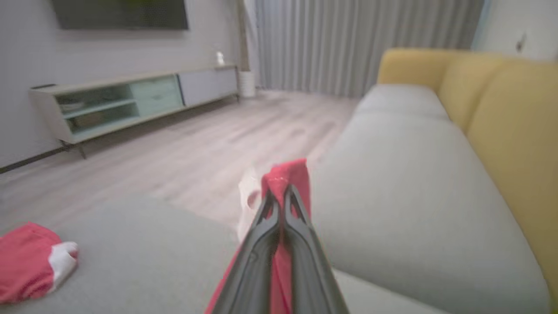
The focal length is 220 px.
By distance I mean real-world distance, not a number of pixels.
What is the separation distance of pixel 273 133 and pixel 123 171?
1187 millimetres

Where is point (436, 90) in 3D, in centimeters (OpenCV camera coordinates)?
(153.9, -82.0, 205.3)

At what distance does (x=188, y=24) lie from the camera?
2294mm

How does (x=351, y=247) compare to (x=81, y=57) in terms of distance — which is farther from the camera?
(x=81, y=57)

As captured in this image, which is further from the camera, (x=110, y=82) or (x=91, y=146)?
(x=91, y=146)

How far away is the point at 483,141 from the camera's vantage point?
0.906m

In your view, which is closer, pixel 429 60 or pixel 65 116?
pixel 65 116

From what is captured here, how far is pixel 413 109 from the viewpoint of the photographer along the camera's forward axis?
1.306 m

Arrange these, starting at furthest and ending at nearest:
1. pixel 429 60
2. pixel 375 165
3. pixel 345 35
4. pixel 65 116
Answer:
1. pixel 345 35
2. pixel 429 60
3. pixel 65 116
4. pixel 375 165

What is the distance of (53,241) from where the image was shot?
0.401m

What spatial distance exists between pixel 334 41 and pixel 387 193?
3238 millimetres

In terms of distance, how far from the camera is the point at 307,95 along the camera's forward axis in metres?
3.377

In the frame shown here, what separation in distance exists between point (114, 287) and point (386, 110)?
1.423 meters

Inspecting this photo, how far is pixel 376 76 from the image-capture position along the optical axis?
3.041 m

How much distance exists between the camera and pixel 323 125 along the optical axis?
7.035ft

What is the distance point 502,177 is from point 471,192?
0.246 metres

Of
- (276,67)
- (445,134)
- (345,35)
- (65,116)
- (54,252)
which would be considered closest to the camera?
(54,252)

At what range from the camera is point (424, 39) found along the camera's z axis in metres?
2.636

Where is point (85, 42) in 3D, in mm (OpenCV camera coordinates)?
(-1548, -1050, 1628)

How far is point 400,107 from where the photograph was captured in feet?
4.413

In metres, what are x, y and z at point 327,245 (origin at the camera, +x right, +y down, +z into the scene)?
(0.109, 0.162, 0.485)

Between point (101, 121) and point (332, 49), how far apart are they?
3.007m

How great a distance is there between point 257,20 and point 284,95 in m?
1.307
